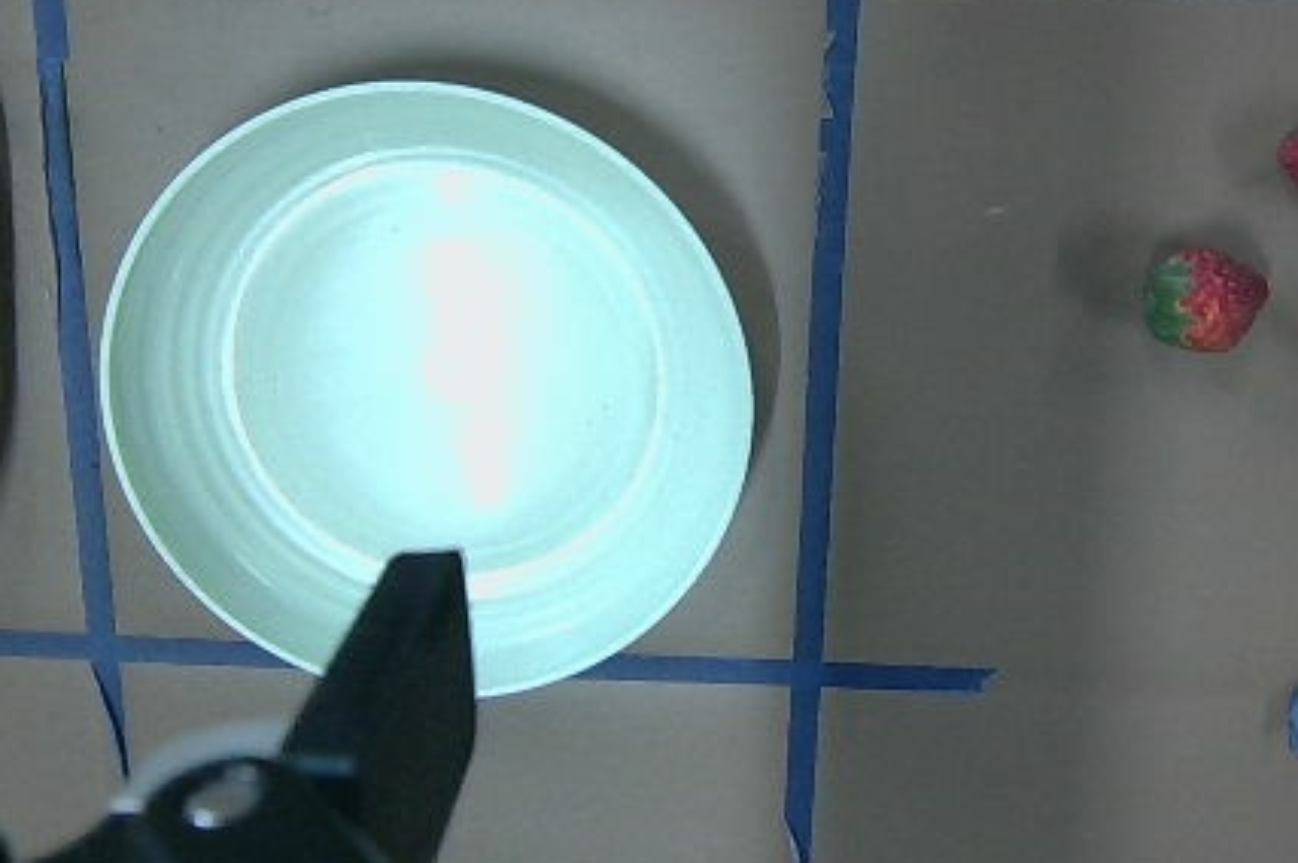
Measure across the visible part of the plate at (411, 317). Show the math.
True size ≈ 19.6 cm
Endpoints: (105, 338), (749, 429)
Size in pixels = √((749 - 105)² + (429 - 338)²) = 650 px
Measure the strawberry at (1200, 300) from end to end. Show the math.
True size ≈ 3.2 cm
Endpoints: (1149, 275), (1246, 323)
Size in pixels = √((1246 - 1149)² + (323 - 275)²) = 108 px
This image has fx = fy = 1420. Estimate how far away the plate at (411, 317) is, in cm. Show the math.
Depth = focal length · true size / size in pixels = 1420 · 19.6 / 650 = 42.8 cm
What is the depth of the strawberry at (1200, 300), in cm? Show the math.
Depth = focal length · true size / size in pixels = 1420 · 3.2 / 108 = 42.1 cm
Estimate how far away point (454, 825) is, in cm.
50.0
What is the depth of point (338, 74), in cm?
43.0
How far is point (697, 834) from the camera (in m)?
0.500
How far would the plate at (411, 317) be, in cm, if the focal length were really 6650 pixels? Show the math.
Depth = focal length · true size / size in pixels = 6650 · 19.6 / 650 = 200.5 cm
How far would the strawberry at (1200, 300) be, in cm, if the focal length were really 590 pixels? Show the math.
Depth = focal length · true size / size in pixels = 590 · 3.2 / 108 = 17.5 cm
